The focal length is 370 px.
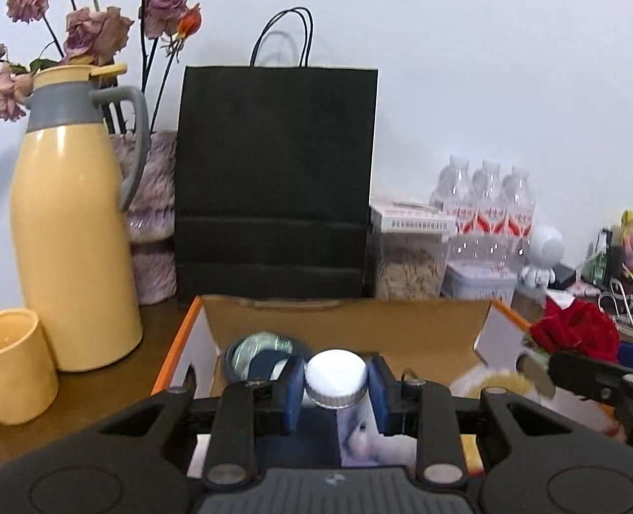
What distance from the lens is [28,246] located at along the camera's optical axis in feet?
0.913

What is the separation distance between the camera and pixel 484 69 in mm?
525

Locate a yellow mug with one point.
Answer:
(4,368)

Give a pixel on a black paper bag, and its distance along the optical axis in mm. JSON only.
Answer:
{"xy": [276, 204], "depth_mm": 465}

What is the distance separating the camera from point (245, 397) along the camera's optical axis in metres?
0.090

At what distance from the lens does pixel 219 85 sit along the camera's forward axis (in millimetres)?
421

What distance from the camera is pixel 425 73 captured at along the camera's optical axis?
52.5 cm

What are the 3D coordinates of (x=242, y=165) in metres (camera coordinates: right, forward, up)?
(-0.094, 0.450, 0.116)

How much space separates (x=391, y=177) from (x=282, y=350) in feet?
1.224

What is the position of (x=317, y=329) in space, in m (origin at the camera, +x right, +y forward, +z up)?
(0.001, 0.379, -0.076)

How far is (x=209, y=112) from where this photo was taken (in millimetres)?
428

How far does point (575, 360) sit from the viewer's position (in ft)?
0.439

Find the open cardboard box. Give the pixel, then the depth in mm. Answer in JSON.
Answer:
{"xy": [346, 313], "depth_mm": 375}

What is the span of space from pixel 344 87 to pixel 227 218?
0.222 m

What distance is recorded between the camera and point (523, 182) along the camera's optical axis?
0.559m

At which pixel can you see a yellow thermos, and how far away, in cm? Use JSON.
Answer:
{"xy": [71, 239], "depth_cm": 29.5}

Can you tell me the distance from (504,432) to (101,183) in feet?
1.207

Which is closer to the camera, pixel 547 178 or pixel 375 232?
pixel 375 232

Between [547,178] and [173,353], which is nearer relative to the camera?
[173,353]

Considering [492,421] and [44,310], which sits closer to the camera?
[492,421]

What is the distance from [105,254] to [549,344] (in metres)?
0.375
